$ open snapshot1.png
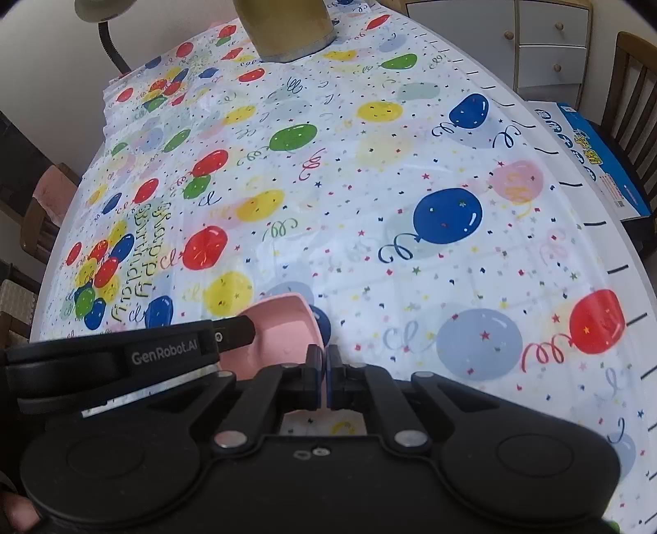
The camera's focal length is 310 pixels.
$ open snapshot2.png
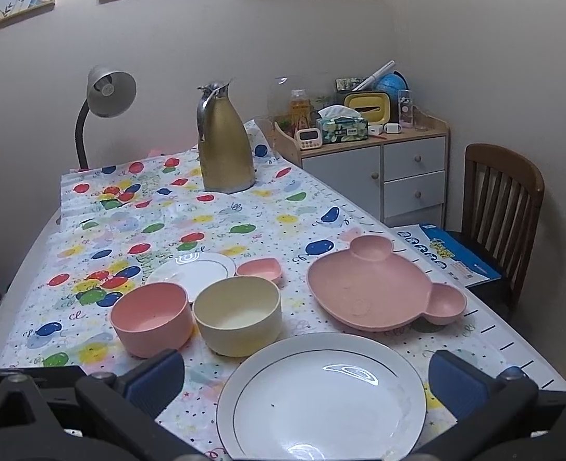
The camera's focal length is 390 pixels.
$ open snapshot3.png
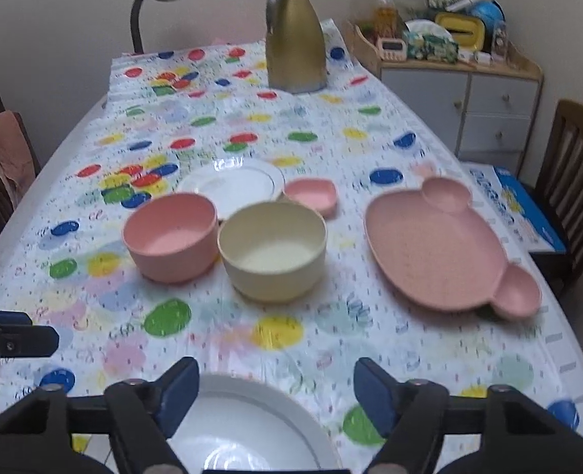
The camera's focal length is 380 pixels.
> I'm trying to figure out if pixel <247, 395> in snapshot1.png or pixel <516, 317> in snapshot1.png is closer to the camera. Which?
pixel <247, 395> in snapshot1.png
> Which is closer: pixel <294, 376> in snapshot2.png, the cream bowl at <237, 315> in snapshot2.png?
pixel <294, 376> in snapshot2.png
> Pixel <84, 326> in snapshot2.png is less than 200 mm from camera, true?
No
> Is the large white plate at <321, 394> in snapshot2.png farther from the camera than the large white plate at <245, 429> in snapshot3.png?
Yes
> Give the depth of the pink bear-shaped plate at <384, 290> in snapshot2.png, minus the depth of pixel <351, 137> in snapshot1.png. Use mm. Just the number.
279
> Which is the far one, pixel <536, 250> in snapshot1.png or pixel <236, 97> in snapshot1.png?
pixel <236, 97> in snapshot1.png
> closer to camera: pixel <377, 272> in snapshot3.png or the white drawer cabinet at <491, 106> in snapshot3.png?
pixel <377, 272> in snapshot3.png
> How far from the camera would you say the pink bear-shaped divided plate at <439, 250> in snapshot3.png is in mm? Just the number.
435
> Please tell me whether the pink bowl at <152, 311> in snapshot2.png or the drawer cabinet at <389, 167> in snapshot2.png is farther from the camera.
drawer cabinet
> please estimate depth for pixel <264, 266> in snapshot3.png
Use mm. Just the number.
429
